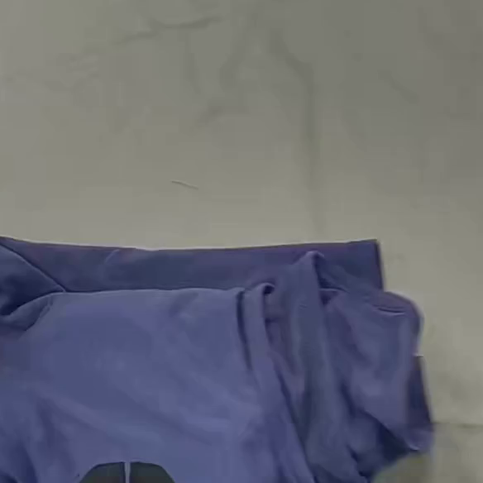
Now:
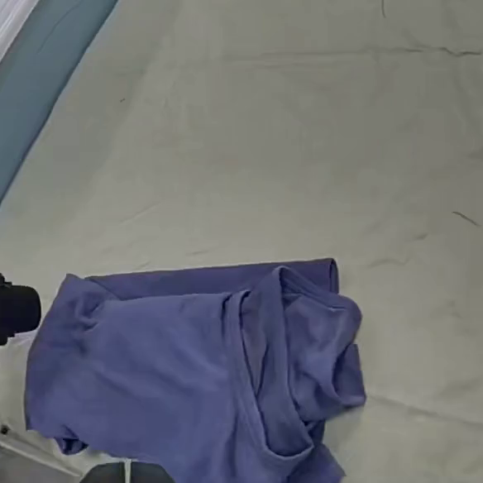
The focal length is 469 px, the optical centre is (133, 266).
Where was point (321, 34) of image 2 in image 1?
[80, 36]
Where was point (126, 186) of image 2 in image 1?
out of view
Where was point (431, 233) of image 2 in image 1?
[145, 203]
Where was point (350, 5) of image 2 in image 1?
[109, 2]
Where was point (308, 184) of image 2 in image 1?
[52, 180]
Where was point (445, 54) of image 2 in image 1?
[179, 28]
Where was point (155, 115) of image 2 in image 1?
out of view
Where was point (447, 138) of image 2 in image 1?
[168, 108]
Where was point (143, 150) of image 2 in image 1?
out of view
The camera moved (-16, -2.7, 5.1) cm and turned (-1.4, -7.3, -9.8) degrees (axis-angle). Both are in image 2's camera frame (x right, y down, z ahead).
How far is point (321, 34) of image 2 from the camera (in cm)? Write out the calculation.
Match in image 1: (80, 36)
Lens distortion: too large to triangulate
Estimated depth ≈ 46.1 cm
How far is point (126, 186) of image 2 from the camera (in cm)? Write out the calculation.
Match in image 1: out of view, so can't triangulate
Estimated depth ≈ 52.9 cm
